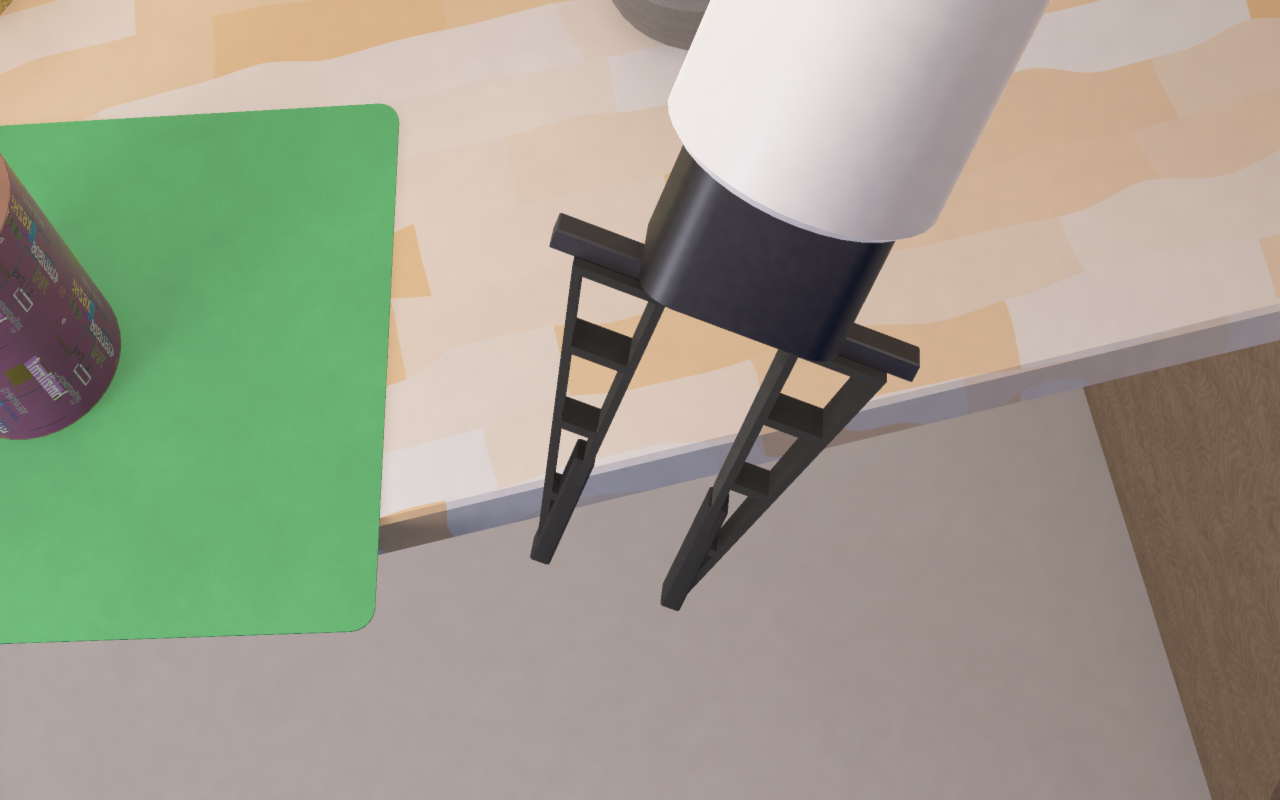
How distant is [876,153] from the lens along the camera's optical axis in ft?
1.89

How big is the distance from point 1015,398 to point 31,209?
0.34m

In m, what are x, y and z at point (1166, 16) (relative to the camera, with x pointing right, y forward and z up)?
(0.190, 0.889, 0.139)

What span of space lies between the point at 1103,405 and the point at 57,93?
0.97m

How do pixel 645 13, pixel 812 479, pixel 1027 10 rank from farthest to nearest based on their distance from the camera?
pixel 812 479
pixel 645 13
pixel 1027 10

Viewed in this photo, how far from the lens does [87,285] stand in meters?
0.85

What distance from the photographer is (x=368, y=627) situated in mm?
1792

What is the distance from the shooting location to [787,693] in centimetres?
173.5

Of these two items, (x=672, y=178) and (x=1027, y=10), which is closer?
(x=1027, y=10)

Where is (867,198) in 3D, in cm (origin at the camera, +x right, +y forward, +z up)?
(5.4, 58.3, 4.8)

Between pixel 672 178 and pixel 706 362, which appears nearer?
pixel 672 178

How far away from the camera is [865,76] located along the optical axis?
564mm

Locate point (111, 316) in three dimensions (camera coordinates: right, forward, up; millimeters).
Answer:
(-188, 874, 30)

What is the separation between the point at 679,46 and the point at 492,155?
79mm

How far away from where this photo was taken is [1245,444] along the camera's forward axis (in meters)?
1.30

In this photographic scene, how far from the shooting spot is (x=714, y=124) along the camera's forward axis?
58.7 centimetres

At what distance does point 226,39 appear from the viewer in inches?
36.73

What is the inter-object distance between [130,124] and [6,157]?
48mm

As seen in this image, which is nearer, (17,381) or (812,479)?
(17,381)

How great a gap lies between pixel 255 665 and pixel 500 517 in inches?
38.14

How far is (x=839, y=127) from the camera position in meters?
0.57

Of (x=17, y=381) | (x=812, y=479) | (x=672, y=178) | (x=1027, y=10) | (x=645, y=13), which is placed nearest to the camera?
(x=1027, y=10)

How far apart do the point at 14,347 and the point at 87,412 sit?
0.06 meters
